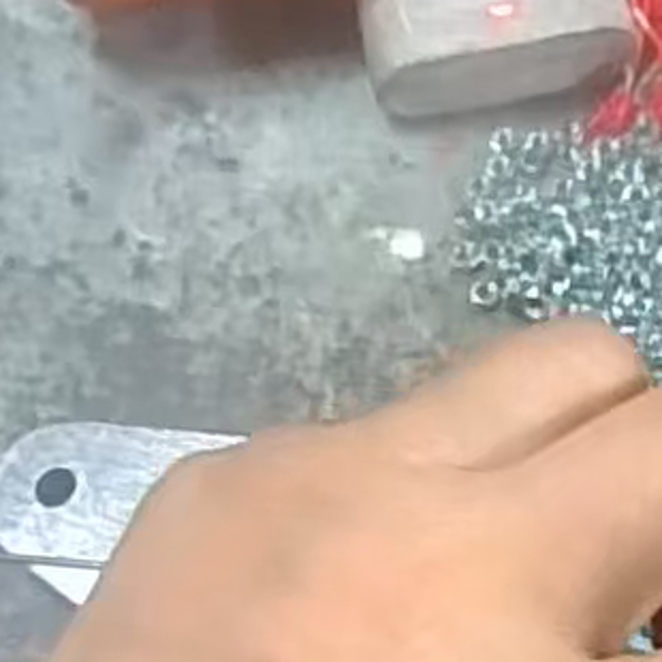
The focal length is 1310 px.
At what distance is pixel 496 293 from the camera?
0.968ft

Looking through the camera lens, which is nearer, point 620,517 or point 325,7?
point 620,517

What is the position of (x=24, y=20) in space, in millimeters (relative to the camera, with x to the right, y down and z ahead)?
(-78, -79, 330)

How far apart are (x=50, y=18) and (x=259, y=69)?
2.20 inches

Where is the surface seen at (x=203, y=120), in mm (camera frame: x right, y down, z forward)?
(-31, -51, 317)

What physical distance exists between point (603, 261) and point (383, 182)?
56 mm

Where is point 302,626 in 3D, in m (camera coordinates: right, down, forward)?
(-0.003, 0.029, 0.134)

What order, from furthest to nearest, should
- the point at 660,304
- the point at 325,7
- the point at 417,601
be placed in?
the point at 325,7, the point at 660,304, the point at 417,601

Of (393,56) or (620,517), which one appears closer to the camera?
(620,517)

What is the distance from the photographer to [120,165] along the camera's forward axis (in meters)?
0.31

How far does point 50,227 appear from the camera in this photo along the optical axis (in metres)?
0.30

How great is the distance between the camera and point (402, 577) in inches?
5.27

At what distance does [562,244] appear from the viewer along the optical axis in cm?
29.6

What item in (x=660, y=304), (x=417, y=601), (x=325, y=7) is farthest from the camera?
(x=325, y=7)

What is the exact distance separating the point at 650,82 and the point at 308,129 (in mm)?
84

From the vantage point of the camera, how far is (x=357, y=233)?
0.30 m

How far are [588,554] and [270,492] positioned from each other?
0.03m

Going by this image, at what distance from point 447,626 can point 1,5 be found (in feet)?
0.82

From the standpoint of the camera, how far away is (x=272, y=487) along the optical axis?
145mm

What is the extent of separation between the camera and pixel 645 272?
0.29 meters

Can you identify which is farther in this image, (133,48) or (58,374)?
(133,48)

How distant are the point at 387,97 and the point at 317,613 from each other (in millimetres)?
191

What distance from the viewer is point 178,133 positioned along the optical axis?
0.32 m
